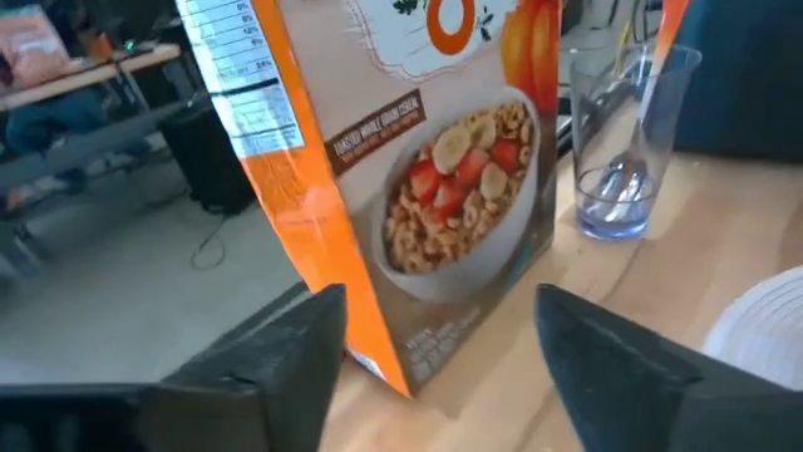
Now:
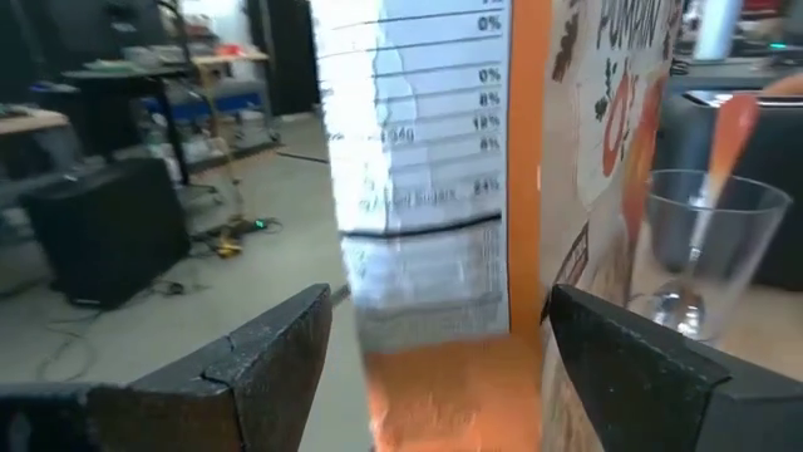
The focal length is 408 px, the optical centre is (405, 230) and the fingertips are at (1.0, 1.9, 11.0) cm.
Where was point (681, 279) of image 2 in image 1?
[630, 150]
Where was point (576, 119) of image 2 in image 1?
[359, 17]
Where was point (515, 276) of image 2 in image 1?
[298, 114]
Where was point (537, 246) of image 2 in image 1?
[304, 95]
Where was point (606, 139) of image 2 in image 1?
[434, 26]
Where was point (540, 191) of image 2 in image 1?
[295, 64]
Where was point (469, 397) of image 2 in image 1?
[300, 185]
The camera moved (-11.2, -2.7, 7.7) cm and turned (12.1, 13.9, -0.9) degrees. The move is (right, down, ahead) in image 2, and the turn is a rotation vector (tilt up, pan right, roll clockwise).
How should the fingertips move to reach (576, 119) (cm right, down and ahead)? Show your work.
Match in image 1: (359, 17)
Lens distortion: small
Without the rotation = (359, 17) rotated by (-12.1, -13.9, 0.9) degrees = (265, 108)
Parallax in x = 265 - 576 = -311 px
Pixels from centre = 265 - 405 = -140 px
Depth = (focal length · move right - pixels from centre · move ahead) / parallax = (408 · (-11.2) - (-140) · 7.7) / (-311) = (-4569.6 - (-1078)) / (-311) = -3491.6 / (-311) = 11.2 cm
Right of the camera = (x - centre x) · depth / focal length = (576 - 405) · 11.2 / 408 = 4.7 cm
Down from the camera = (y - centre y) · depth / focal length = (119 - 230) · 11.2 / 408 = -3.0 cm
From the fingertips = (right, down, depth) - fingertips = (4.7, -3.0, 11.2) - (1.0, 1.9, 11.0) = (3.7, -4.9, 0.2) cm
Between the fingers? no
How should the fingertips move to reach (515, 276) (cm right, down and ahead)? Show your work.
Match in image 1: (298, 114)
Lens distortion: small
Without the rotation = (298, 114) rotated by (-12.1, -13.9, 0.9) degrees = (190, 194)
Parallax in x = 190 - 515 = -325 px
Pixels from centre = 190 - 405 = -215 px
Depth = (focal length · move right - pixels from centre · move ahead) / parallax = (408 · (-11.2) - (-215) · 7.7) / (-325) = (-4569.6 - (-1655.5)) / (-325) = -2914.1 / (-325) = 9.0 cm
Right of the camera = (x - centre x) · depth / focal length = (515 - 405) · 9.0 / 408 = 2.4 cm
Down from the camera = (y - centre y) · depth / focal length = (276 - 230) · 9.0 / 408 = 1.0 cm
From the fingertips = (right, down, depth) - fingertips = (2.4, 1.0, 9.0) - (1.0, 1.9, 11.0) = (1.4, -0.9, -2.0) cm
Between the fingers? maybe
